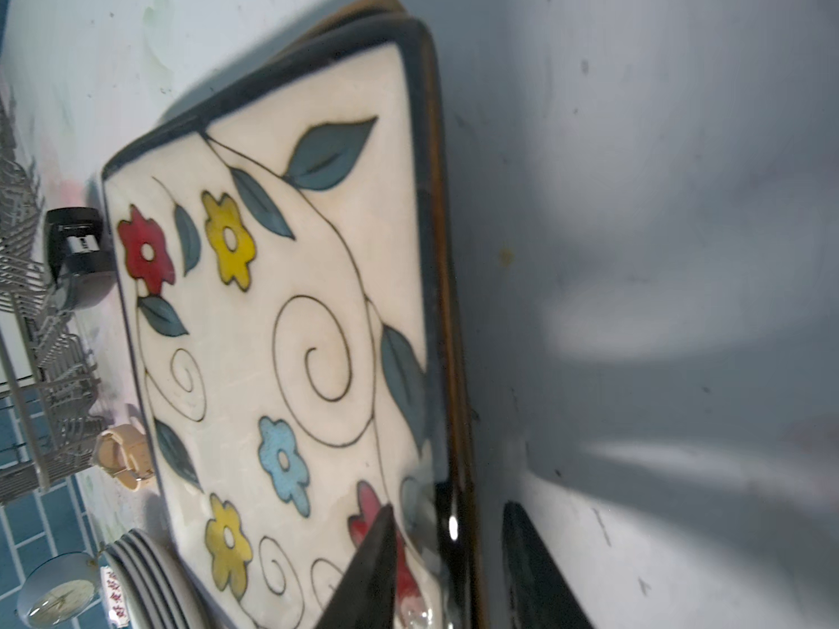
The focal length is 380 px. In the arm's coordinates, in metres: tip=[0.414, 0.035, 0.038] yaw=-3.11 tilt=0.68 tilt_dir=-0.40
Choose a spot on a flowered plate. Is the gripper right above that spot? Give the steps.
Flowered plate: at (271, 316)
Spot straight below the gripper: (442, 520)
Gap right in the picture ≈ -0.070 m
Gap up in the picture ≈ 0.039 m
Picture right, in the arm's axes = (cos(yaw), sin(yaw)) = (cos(-3.11), sin(-3.11)) = (-1.000, -0.032)
Picture up, in the arm's axes = (-sin(yaw), cos(yaw)) = (0.032, -1.000)
Move = gap right × picture right + gap up × picture up = -0.070 × (-1.000, -0.032) + 0.039 × (0.032, -1.000) = (0.071, -0.037) m
Target = tip + move = (0.414, 0.035) + (0.071, -0.037) = (0.485, -0.002) m
Length of the move = √(0.071² + (-0.037)²) = 0.080 m
Lined up (within 0.02 m)? 0.080 ≥ 0.02, so no
